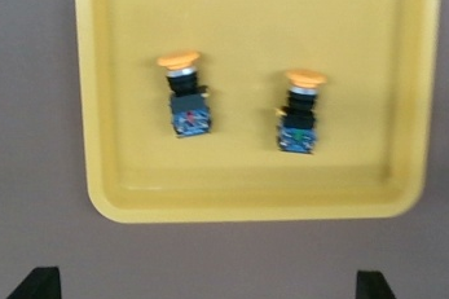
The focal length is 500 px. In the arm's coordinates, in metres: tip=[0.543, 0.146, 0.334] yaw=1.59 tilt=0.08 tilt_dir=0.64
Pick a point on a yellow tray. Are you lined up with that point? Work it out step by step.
Yellow tray: pixel (346, 13)
Spot straight below the gripper: (217, 98)
Gap right in the image ≈ 0.129 m
Gap up in the image ≈ 0.082 m
Image right, in the arm's axes = (cos(yaw), sin(yaw)) = (cos(1.59), sin(1.59)) = (-0.019, 1.000)
Image up, in the arm's axes = (-sin(yaw), cos(yaw)) = (-1.000, -0.019)
Move = gap right × image right + gap up × image up = 0.129 × (-0.019, 1.000) + 0.082 × (-1.000, -0.019) = (-0.084, 0.127) m
New position = tip + move = (0.543, 0.146) + (-0.084, 0.127) = (0.459, 0.273) m
Length of the move = √((-0.084)² + 0.127²) = 0.152 m
Lined up (within 0.02 m)? 0.152 ≥ 0.02, so no
